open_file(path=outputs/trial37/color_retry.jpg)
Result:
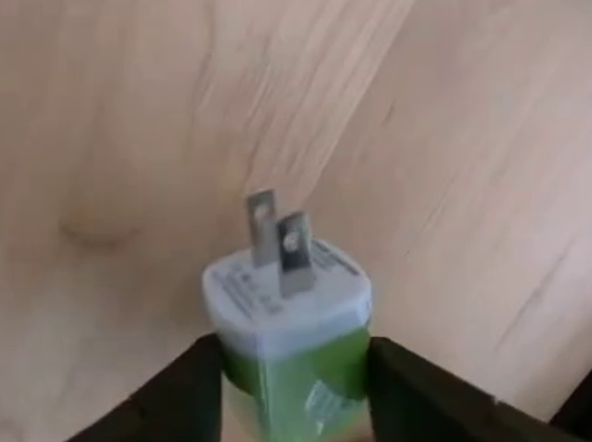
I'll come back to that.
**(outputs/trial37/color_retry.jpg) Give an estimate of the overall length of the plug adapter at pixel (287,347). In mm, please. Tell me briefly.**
My estimate is 50 mm.

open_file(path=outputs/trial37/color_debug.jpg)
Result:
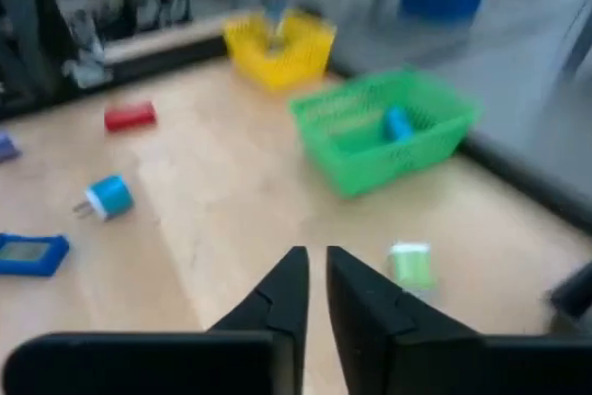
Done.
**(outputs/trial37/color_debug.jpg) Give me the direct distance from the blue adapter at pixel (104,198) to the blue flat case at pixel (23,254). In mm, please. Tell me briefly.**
That's roughly 79 mm.

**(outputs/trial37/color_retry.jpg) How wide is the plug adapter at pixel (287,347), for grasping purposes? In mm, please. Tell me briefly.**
29 mm, roughly.

